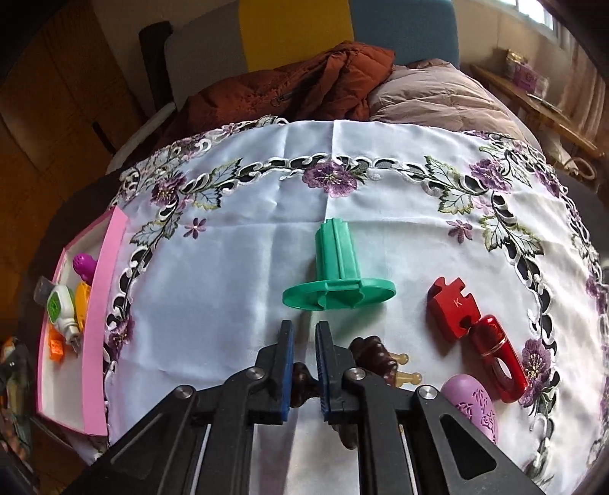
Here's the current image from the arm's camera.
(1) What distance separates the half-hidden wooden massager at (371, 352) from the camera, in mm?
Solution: 114 mm from the camera.
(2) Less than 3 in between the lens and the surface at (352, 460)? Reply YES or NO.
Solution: NO
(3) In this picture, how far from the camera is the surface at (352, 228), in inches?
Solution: Estimated at 7.8 in.
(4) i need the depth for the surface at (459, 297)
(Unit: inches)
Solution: The surface at (459, 297) sits about 5.6 in away.
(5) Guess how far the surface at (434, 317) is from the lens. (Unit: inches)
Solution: It's roughly 5.9 in from the lens.
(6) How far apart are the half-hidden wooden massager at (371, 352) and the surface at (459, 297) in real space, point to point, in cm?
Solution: ~8.5 cm
